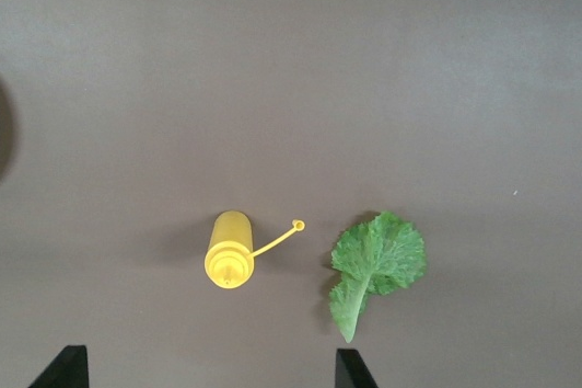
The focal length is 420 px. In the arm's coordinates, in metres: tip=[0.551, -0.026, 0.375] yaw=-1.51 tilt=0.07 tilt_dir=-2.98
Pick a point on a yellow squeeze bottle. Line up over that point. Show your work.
Yellow squeeze bottle: at (230, 262)
Spot straight below the gripper: (229, 195)
Gap right in the image ≈ 0.003 m
Gap up in the image ≈ -0.037 m
Image right, in the arm's axes = (cos(yaw), sin(yaw)) = (cos(-1.51), sin(-1.51)) = (0.061, -0.998)
Image up, in the arm's axes = (-sin(yaw), cos(yaw)) = (0.998, 0.061)
Move = gap right × image right + gap up × image up = 0.003 × (0.061, -0.998) + (-0.037) × (0.998, 0.061) = (-0.037, -0.005) m
Goal = tip + move = (0.551, -0.026) + (-0.037, -0.005) = (0.514, -0.031) m
Length of the move = √((-0.037)² + (-0.005)²) = 0.037 m
Already lined up (within 0.02 m)? 0.037 ≥ 0.02, so no
